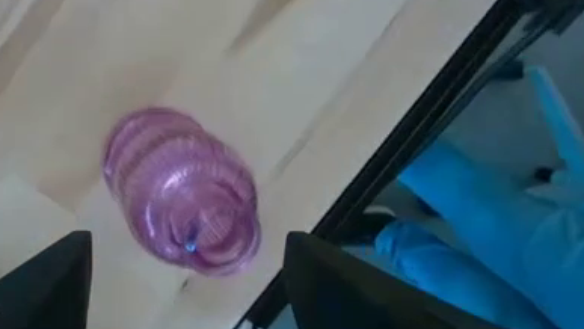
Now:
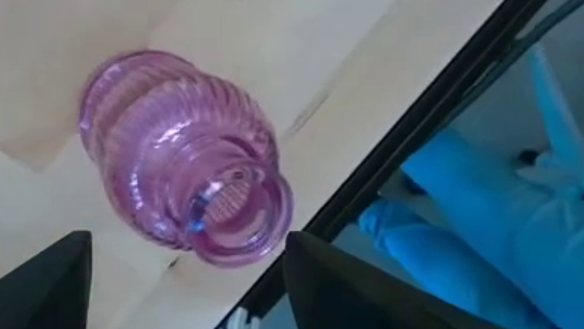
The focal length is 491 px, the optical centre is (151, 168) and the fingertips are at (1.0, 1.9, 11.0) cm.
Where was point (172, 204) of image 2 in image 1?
[174, 233]
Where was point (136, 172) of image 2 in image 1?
[149, 209]
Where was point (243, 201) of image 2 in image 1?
[227, 231]
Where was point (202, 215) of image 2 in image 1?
[195, 239]
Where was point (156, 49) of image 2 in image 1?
[164, 106]
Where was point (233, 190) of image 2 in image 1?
[217, 223]
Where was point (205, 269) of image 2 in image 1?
[209, 285]
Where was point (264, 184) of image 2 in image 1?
[242, 218]
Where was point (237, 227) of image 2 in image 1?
[224, 249]
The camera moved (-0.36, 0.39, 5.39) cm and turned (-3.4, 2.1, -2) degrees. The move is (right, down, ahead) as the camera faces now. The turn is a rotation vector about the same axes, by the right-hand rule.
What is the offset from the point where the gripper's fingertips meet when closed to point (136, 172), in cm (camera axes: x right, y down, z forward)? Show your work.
In image 1: (149, 209)
Lens distortion: small
Corrected for the turn = (149, 209) rotated by (3.4, -2.1, 2) degrees = (130, 179)
Disparity in y = 179 - 172 = 7 px, too small to triangulate
Estimated depth: about 14.9 cm
Right of the camera = (x - centre x) * depth / focal length = (136 - 151) * 14.9 / 491 = -0.5 cm
Down from the camera = (y - centre y) * depth / focal length = (172 - 168) * 14.9 / 491 = 0.1 cm
Offset = (right, down, depth) - fingertips = (-0.5, 0.1, 14.9) - (1.0, 1.9, 11.0) = (-1.5, -1.8, 3.9) cm
Between the fingers? no
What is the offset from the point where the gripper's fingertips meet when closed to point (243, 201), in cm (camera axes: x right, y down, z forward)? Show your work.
In image 1: (227, 231)
Lens distortion: small
Corrected for the turn = (227, 231) rotated by (3.4, -2.1, 2) degrees = (207, 204)
Disparity in x = 207 - 243 = -36 px
Pixels from centre = 207 - 151 = 56 px
Depth = (focal length * move right - pixels from centre * move ahead) / disparity = (491 * (-0.36) - 56 * 5.39) / (-36) = (-176.76 - 301.84) / (-36) = -478.6 / (-36) = 13.3 cm
Right of the camera = (x - centre x) * depth / focal length = (243 - 151) * 13.3 / 491 = 2.5 cm
Down from the camera = (y - centre y) * depth / focal length = (201 - 168) * 13.3 / 491 = 0.9 cm
Offset = (right, down, depth) - fingertips = (2.5, 0.9, 13.3) - (1.0, 1.9, 11.0) = (1.5, -1.0, 2.3) cm
Between the fingers? no
